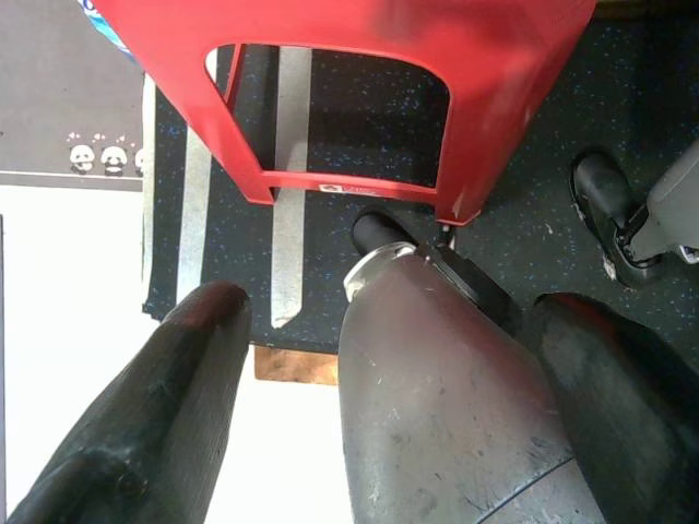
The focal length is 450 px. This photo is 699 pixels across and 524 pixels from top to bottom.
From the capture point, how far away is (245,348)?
100 mm

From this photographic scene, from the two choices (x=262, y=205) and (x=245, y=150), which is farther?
(x=262, y=205)

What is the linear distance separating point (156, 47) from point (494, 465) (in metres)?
0.28

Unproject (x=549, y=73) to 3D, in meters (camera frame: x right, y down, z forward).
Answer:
(0.112, -0.107, 0.253)

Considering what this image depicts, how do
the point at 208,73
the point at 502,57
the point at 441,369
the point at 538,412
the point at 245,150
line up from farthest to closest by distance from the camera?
the point at 245,150 → the point at 208,73 → the point at 502,57 → the point at 441,369 → the point at 538,412

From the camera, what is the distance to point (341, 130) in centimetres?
62.3

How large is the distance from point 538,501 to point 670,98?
2.285 ft

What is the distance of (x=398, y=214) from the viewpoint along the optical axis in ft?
2.10

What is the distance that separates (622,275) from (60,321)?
85.2 centimetres

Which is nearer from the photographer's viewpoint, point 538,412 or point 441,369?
point 538,412

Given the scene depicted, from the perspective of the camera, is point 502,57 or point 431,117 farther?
point 431,117

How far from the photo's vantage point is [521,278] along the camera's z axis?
24.60 inches

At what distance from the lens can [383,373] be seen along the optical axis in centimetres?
13.7

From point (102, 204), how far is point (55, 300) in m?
0.17

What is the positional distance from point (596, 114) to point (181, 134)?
0.57 m

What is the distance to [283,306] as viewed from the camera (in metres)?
0.65

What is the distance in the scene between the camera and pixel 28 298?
72.2 cm

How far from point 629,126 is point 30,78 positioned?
2.945 ft

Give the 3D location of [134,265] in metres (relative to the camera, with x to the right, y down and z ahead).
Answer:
(-0.356, 0.007, 0.723)

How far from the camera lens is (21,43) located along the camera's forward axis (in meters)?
0.69

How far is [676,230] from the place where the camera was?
0.43m

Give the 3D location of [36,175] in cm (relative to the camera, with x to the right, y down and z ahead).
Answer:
(-51.3, -14.0, 71.6)

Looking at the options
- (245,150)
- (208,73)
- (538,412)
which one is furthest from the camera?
(245,150)
